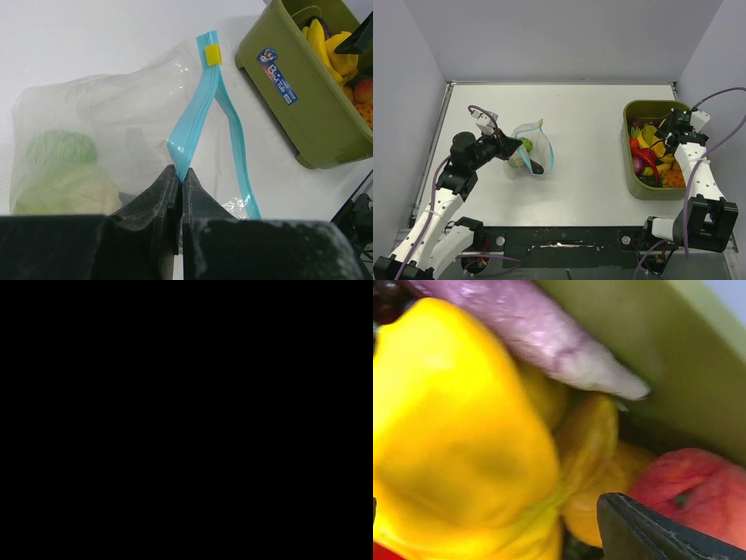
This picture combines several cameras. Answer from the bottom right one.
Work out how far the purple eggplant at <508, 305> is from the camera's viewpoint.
16.8 centimeters
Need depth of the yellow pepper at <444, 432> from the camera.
12.9 centimeters
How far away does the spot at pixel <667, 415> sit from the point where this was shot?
18.9 centimeters
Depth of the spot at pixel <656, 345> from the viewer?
15.5 centimeters
